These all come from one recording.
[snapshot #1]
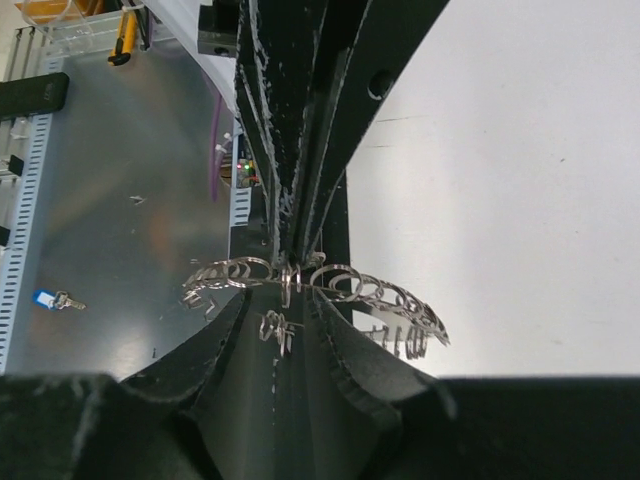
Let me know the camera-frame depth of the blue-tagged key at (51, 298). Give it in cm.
60.2 cm.
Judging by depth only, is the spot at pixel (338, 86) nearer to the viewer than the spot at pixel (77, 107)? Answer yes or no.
Yes.
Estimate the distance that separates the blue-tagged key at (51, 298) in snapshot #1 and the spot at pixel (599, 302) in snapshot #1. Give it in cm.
71.9 cm.
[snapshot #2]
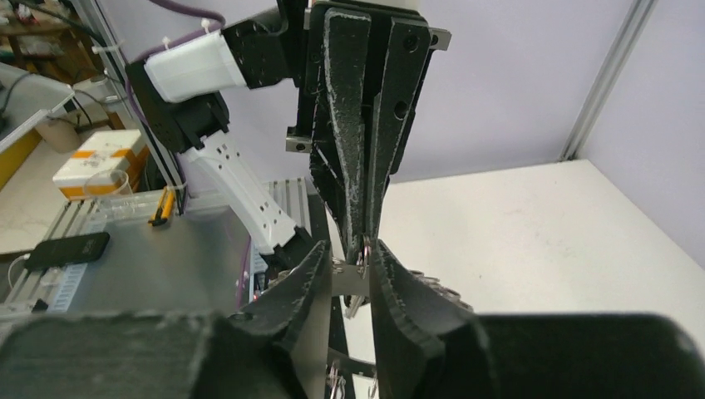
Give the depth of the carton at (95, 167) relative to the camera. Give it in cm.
116.3 cm.
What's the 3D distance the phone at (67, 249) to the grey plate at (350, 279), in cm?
81.9 cm.
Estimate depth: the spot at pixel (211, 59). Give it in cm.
36.3 cm.
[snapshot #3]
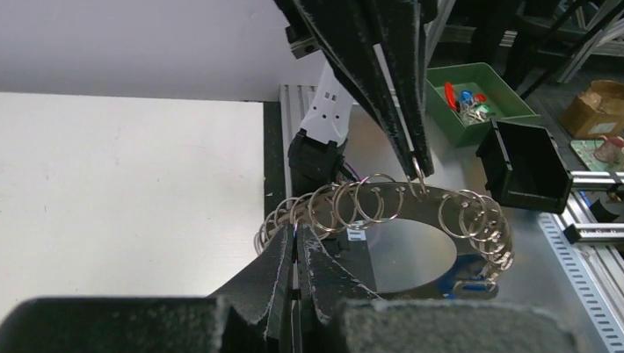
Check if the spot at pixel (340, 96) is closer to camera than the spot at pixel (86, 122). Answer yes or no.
Yes.
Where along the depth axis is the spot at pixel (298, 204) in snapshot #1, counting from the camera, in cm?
15.9 cm.
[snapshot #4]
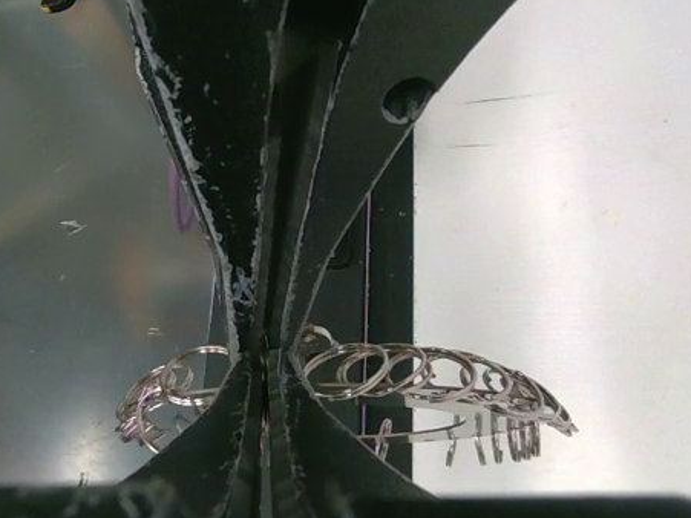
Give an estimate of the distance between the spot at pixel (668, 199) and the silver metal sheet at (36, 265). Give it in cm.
52.9 cm.
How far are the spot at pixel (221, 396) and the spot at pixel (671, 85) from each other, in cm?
52.2 cm.
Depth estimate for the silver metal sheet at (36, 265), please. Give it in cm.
59.1 cm.
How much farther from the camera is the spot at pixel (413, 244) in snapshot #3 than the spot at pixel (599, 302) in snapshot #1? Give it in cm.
11.7 cm.
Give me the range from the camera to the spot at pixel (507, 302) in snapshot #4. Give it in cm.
49.7 cm.
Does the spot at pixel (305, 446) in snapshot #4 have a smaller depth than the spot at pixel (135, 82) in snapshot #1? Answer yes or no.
Yes.
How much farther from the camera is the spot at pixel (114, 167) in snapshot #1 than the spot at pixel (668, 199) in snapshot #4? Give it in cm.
16.1 cm.
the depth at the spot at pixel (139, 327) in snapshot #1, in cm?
57.3 cm.
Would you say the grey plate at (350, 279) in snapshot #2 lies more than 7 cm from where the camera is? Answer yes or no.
Yes.
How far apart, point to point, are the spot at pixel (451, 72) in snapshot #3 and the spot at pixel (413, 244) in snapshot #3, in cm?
48.3 cm.
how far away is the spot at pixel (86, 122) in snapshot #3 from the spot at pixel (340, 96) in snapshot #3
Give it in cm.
49.9 cm.
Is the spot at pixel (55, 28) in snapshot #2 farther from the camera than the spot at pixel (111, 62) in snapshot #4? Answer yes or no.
Yes.
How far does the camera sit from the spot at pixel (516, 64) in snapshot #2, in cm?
76.0 cm.
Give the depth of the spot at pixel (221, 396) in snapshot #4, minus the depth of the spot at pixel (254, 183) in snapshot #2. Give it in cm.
-44.8 cm.
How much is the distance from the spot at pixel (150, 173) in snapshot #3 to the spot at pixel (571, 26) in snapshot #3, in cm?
185.5 cm.
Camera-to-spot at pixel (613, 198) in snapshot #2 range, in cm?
82.9 cm.
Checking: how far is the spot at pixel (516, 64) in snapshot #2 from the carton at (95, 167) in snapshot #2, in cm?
127.0 cm.
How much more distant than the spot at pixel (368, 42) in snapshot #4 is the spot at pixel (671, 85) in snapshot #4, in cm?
43.8 cm.
